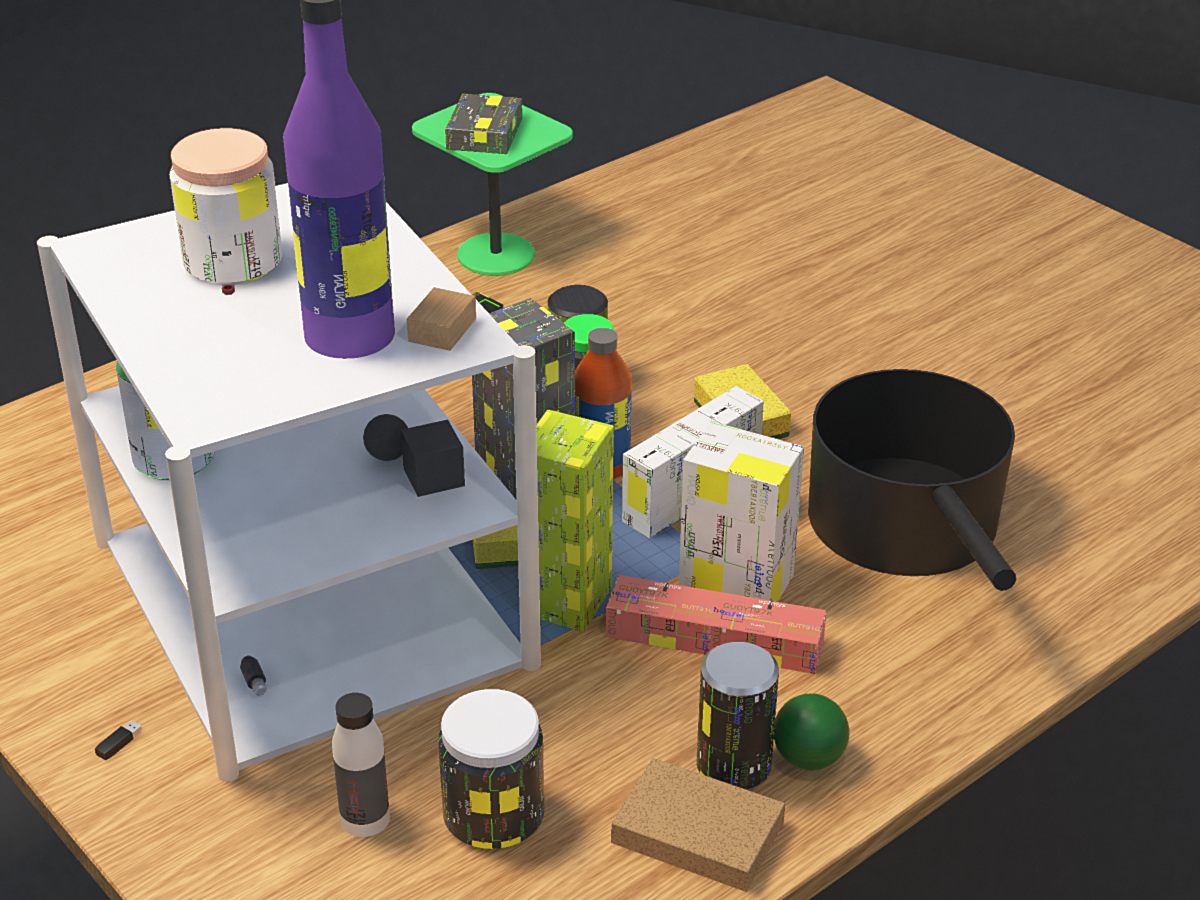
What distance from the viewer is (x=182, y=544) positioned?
1.52 m

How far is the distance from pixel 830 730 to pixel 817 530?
1.111ft

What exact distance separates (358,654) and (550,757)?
0.22 m

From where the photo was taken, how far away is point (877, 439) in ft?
6.70

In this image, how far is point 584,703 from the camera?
5.778 ft

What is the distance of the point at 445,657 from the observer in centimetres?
179.8

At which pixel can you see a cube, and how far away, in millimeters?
(433, 458), 1697 millimeters

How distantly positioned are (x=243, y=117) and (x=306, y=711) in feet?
9.04

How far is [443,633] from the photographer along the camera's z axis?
5.986 feet

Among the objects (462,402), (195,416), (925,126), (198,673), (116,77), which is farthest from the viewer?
(116,77)

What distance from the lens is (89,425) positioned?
6.074 ft

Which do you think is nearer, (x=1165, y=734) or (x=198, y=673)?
(x=198, y=673)

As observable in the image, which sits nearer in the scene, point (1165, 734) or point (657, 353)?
point (657, 353)

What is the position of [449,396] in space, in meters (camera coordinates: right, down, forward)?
(-0.169, -0.060, 2.155)

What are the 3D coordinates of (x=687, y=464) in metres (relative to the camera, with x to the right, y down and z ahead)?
(0.082, 0.014, 1.797)

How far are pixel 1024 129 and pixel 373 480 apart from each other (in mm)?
2842

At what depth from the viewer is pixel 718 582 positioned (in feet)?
6.11

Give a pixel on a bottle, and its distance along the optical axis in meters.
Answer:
(605, 391), 1.964 meters

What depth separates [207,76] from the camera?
443.0 centimetres
